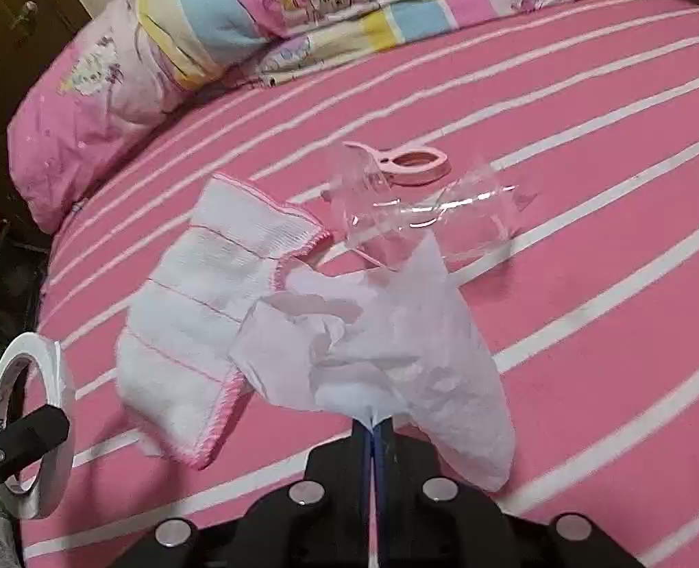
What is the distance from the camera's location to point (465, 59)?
1.264 ft

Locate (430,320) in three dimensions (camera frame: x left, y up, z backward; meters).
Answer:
(-0.022, -0.010, -0.111)

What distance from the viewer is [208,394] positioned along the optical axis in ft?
0.80

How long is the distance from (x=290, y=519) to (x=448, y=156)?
29.0cm

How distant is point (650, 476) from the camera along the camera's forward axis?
145 millimetres

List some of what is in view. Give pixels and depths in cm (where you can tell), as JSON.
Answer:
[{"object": "pink hem", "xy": [220, 422], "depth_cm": 23.6}, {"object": "sheet", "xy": [676, 292], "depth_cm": 18.3}, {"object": "pink clothespin", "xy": [409, 165], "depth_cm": 31.1}, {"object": "clear plastic wrapper", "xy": [436, 223]}, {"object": "crumpled white tissue", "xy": [402, 340], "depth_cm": 11.0}]

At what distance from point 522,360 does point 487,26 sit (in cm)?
41.9

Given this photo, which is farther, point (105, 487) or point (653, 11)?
point (653, 11)

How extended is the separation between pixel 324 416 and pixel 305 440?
1.7 centimetres

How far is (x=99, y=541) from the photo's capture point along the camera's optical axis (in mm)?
222

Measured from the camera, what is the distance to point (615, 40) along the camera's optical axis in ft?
1.10

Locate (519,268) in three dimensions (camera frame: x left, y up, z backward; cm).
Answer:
(-9.9, 1.0, -23.3)

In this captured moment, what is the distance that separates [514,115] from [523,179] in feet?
0.26

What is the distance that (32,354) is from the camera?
0.566 feet

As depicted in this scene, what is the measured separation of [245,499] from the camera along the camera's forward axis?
20.9 cm

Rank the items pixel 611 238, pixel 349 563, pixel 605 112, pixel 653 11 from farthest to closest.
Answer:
1. pixel 653 11
2. pixel 605 112
3. pixel 611 238
4. pixel 349 563

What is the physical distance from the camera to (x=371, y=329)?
11.2 cm

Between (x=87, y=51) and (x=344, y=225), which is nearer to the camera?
(x=344, y=225)
